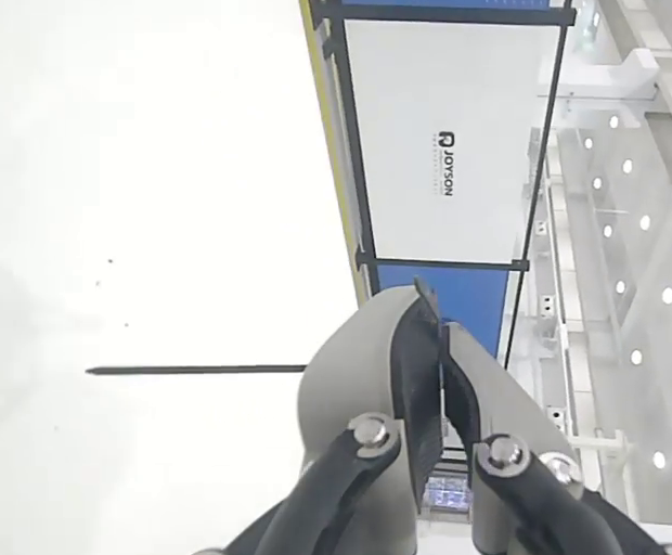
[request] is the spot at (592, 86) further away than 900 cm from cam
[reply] no
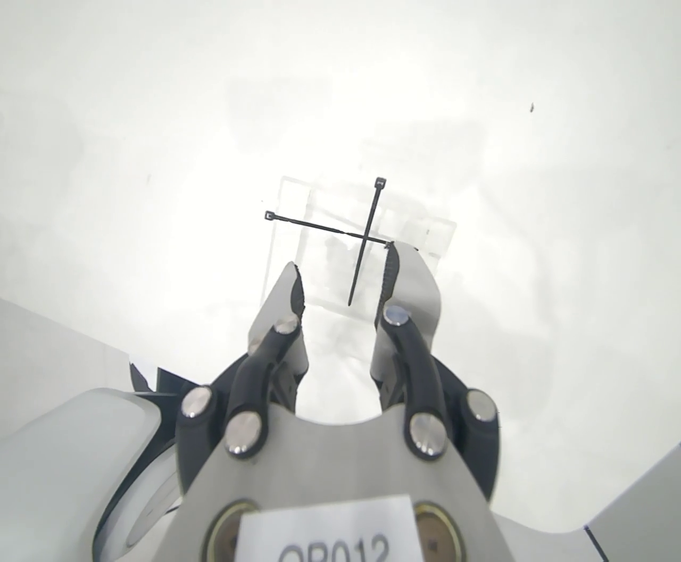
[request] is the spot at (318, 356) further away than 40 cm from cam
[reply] no
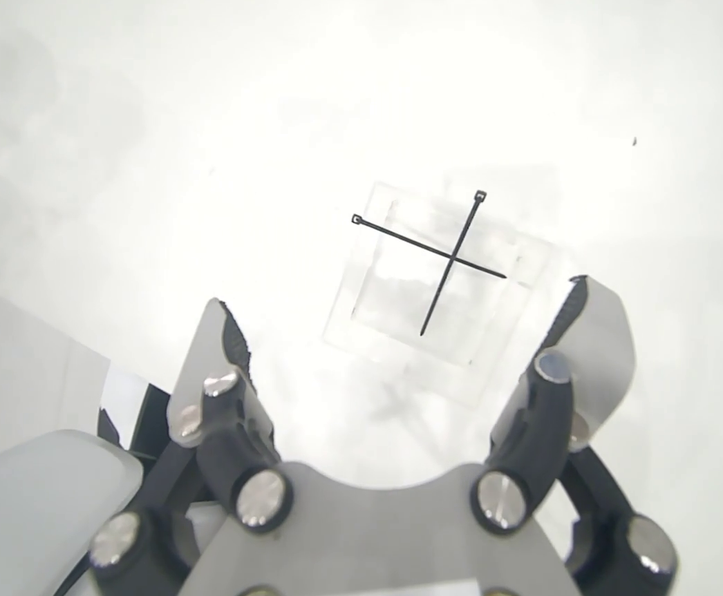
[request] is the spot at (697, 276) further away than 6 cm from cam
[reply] yes
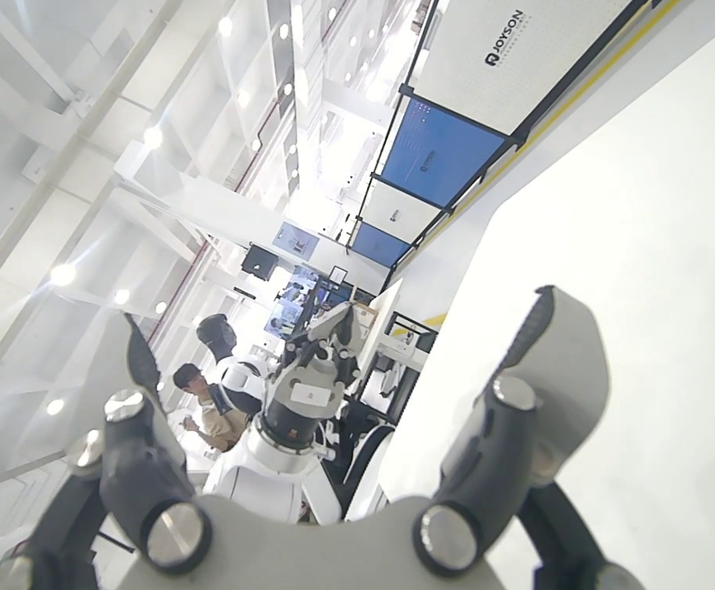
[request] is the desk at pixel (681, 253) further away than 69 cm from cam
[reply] no
